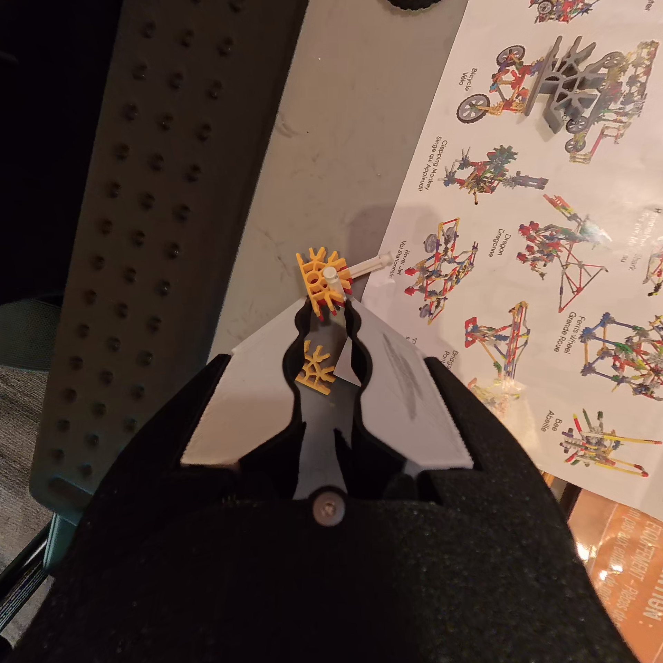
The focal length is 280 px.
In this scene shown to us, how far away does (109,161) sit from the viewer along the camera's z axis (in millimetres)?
161

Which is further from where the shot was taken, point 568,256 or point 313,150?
point 313,150

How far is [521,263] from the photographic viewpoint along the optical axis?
13.2 centimetres

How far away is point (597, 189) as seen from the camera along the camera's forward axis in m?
0.123

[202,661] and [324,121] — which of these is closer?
[202,661]

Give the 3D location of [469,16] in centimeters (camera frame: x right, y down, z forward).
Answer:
(6.8, -15.5, 13.7)

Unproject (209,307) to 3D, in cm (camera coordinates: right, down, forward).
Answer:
(-7.4, -1.5, 16.8)

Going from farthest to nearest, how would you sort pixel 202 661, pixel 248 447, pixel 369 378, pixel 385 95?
pixel 385 95 > pixel 369 378 > pixel 248 447 > pixel 202 661

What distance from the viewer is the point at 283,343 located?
101 mm

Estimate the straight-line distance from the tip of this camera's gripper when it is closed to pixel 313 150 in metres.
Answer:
0.089

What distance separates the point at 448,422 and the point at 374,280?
0.095m

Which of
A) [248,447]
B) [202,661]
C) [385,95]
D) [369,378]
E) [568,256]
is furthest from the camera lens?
[385,95]

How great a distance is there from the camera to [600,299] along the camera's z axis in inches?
4.80

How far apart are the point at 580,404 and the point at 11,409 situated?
184.9cm

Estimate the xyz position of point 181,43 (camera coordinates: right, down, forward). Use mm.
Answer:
(-80, -153, 148)

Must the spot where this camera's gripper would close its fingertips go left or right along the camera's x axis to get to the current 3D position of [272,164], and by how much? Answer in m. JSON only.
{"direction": "left", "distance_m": 0.035}

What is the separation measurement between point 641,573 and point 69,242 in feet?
1.221

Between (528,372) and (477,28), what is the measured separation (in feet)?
0.554

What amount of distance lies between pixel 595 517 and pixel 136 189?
0.284 meters

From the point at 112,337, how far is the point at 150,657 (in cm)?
17.5

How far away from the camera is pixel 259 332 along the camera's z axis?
0.108m

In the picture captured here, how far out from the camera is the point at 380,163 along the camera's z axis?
0.493 feet

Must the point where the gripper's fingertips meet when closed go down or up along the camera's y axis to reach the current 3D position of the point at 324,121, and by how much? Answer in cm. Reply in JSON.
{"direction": "up", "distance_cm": 10.3}

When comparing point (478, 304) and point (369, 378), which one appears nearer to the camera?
point (369, 378)

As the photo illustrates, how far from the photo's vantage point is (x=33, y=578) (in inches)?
8.77

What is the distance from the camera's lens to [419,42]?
14.3 cm

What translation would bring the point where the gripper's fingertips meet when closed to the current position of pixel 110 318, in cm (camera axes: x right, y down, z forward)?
(-13.4, 0.7, 1.5)
